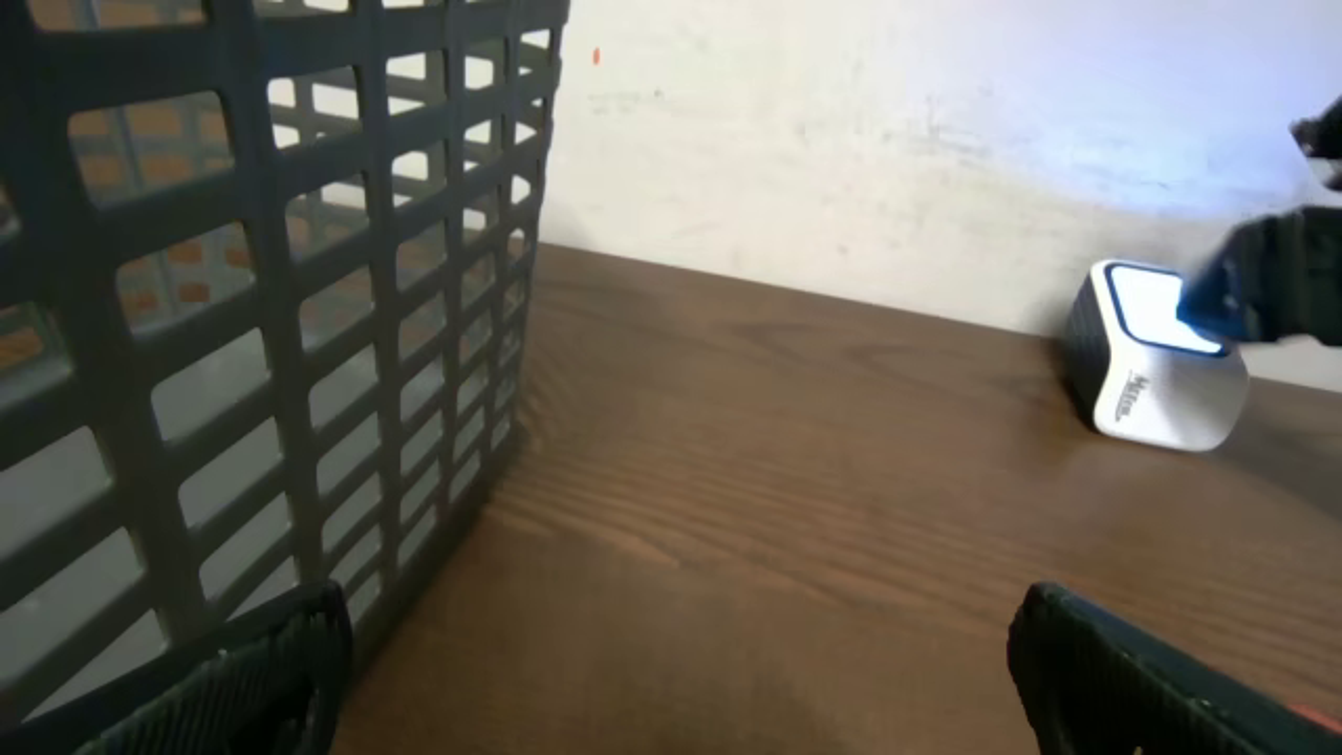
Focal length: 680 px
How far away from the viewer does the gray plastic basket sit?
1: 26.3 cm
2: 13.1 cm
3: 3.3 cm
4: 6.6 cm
2
